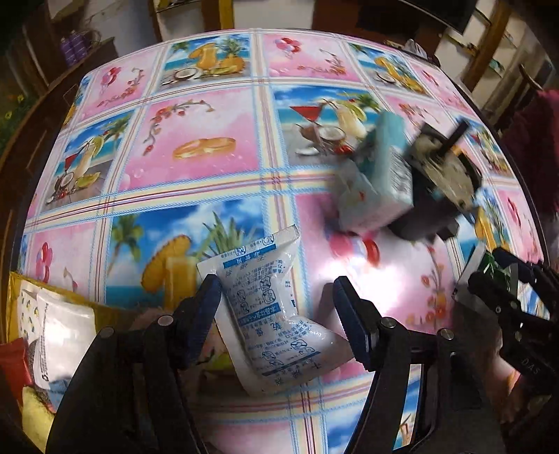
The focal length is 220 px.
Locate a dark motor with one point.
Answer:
(444, 175)

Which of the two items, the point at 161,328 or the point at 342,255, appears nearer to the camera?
the point at 161,328

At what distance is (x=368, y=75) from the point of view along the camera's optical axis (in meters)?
0.229

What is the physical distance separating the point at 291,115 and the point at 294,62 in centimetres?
12.1

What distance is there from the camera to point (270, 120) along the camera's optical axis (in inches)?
6.95

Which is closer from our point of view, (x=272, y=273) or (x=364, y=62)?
(x=272, y=273)

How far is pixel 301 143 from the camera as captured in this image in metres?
0.166

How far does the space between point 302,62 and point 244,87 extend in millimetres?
100

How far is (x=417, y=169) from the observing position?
0.092 metres

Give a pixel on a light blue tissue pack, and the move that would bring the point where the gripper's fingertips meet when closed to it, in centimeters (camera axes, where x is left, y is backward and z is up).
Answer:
(377, 175), offset (-5.0, 3.4, 6.1)

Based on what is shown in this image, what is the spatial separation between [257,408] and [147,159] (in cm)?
20.6

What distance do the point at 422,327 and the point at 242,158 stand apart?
0.183 metres

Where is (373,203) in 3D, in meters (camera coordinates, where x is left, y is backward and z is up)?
(-0.048, -0.099, 0.012)

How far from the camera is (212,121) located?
176 millimetres

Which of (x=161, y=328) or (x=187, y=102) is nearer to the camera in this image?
(x=161, y=328)

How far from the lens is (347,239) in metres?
0.136

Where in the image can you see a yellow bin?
[38, 332]

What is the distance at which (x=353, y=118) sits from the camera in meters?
0.185

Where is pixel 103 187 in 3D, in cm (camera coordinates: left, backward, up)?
(15.7, -14.6, 3.8)

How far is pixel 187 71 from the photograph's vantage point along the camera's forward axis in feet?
0.680
